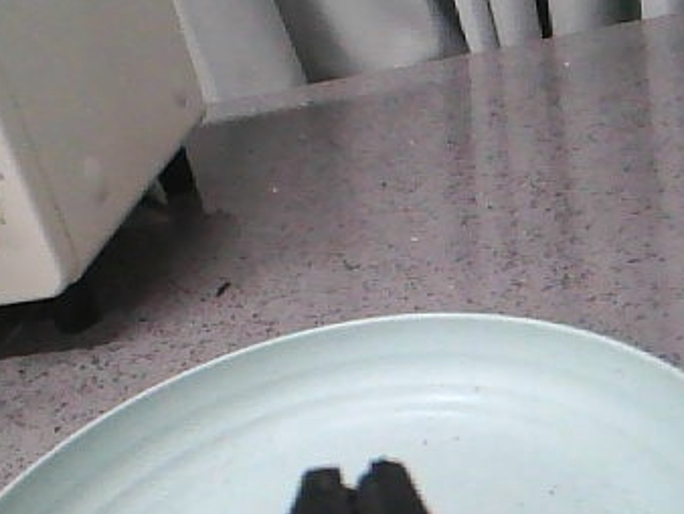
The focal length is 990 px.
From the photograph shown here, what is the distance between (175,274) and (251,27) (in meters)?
0.283

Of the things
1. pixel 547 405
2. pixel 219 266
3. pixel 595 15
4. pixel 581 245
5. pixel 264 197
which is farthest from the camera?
pixel 595 15

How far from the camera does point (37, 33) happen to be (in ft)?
1.269

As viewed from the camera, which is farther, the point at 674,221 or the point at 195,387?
the point at 674,221

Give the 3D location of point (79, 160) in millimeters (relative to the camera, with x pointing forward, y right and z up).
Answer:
(405, -106, 39)

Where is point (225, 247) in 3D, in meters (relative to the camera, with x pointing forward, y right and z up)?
(0.463, -0.054, 0.004)

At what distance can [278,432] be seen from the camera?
0.302 m

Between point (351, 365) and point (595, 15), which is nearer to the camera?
point (351, 365)

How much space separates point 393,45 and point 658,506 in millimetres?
505

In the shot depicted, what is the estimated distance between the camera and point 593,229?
0.392 metres

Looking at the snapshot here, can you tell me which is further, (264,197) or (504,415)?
(264,197)

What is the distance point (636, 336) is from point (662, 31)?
346 millimetres

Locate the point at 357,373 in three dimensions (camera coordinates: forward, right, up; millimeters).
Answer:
(308, 5, -36)

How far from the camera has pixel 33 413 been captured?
365mm

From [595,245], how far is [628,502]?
0.155m

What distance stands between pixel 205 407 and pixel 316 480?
0.203 metres

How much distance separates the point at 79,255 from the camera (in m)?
0.394

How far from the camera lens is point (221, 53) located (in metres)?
0.686

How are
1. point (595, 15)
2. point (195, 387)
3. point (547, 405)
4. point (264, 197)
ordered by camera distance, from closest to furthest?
point (547, 405), point (195, 387), point (264, 197), point (595, 15)

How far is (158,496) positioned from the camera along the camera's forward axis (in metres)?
0.285

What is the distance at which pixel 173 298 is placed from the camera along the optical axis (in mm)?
426

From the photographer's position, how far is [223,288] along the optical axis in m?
0.425

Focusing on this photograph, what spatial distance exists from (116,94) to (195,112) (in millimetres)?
93
